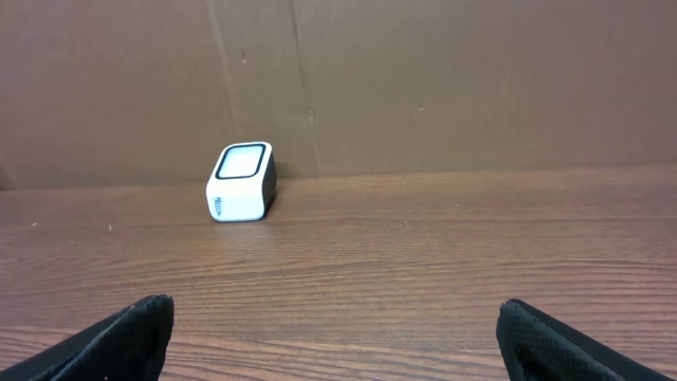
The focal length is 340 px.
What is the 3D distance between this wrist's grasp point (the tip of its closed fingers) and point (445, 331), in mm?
254

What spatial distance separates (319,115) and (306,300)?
0.353m

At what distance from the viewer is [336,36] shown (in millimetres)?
553

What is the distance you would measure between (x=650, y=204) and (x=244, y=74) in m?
0.639

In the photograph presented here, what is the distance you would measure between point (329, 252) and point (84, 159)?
64.4cm

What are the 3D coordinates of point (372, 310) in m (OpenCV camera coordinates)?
(0.037, 0.121, 0.341)

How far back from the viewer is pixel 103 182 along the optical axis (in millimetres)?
766

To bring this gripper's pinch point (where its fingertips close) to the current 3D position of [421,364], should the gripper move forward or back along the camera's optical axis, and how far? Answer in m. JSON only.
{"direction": "forward", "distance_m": 0.187}

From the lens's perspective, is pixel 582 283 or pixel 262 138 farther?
pixel 262 138

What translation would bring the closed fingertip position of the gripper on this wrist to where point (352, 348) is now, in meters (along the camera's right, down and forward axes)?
(0.016, 0.107, 0.209)

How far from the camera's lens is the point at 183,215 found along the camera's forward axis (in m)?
0.580

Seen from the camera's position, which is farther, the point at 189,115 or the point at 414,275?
the point at 189,115

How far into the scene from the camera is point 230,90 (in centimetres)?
62.3

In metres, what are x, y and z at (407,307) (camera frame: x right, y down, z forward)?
(0.072, 0.117, 0.340)

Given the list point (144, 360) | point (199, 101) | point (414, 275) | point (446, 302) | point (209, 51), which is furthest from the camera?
point (199, 101)

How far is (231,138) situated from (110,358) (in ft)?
2.058

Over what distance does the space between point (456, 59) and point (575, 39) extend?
0.169 m

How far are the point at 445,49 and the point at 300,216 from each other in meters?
0.345

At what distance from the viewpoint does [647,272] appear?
0.345m

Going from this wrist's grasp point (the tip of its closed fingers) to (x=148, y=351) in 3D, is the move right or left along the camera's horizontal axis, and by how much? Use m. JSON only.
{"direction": "left", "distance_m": 0.046}

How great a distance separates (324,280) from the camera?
390mm

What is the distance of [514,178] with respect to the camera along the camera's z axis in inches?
22.17

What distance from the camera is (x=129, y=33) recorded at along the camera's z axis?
1.997ft

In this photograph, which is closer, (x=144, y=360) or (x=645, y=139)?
(x=144, y=360)

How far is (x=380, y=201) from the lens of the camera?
0.544 m

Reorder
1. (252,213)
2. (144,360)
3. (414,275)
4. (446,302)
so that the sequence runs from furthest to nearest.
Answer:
(252,213) > (414,275) > (446,302) > (144,360)

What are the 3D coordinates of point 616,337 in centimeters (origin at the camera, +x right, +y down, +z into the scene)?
(23.5, 12.4, 28.4)
